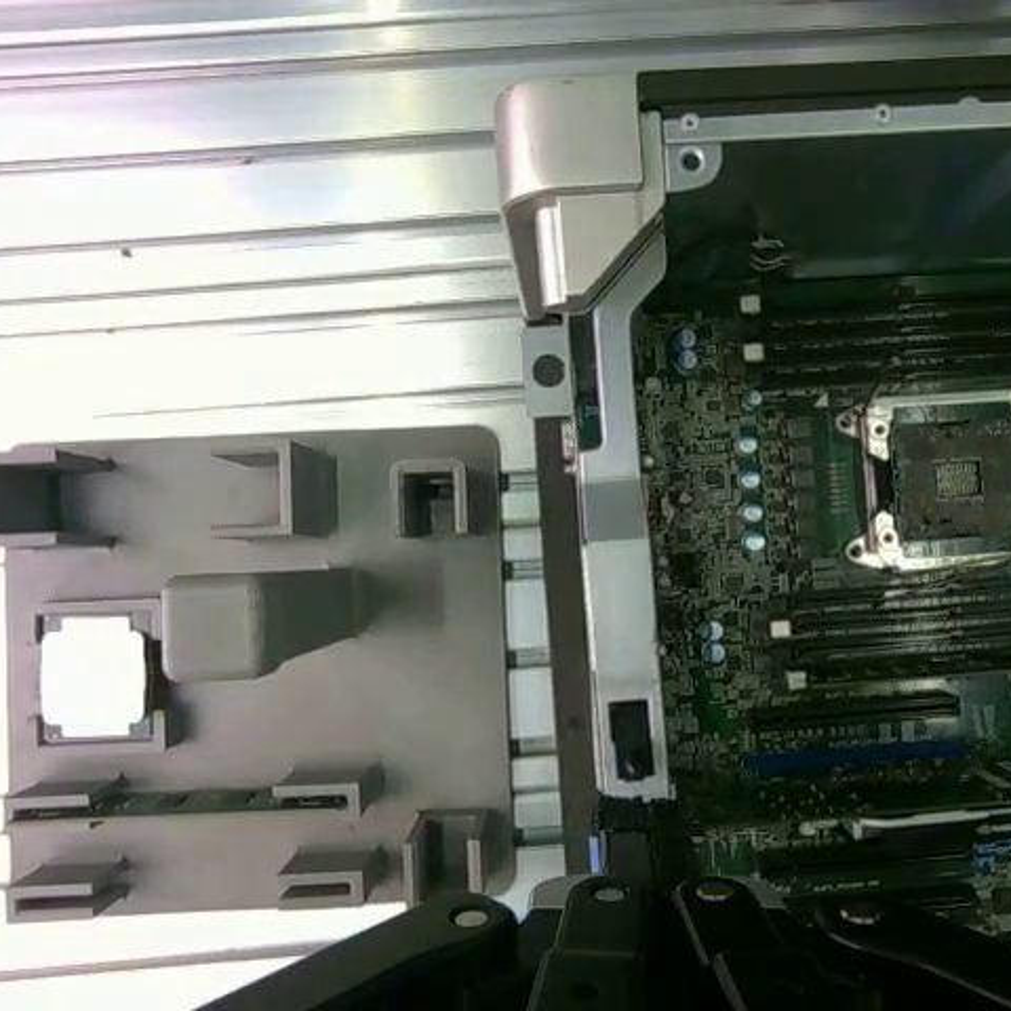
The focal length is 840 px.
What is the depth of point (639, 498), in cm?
21.7
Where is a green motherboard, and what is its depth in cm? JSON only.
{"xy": [961, 510], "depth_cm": 35.9}
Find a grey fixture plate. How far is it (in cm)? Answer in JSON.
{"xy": [403, 700], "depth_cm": 36.6}
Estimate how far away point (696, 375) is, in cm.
36.2
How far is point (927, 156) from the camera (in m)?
0.236
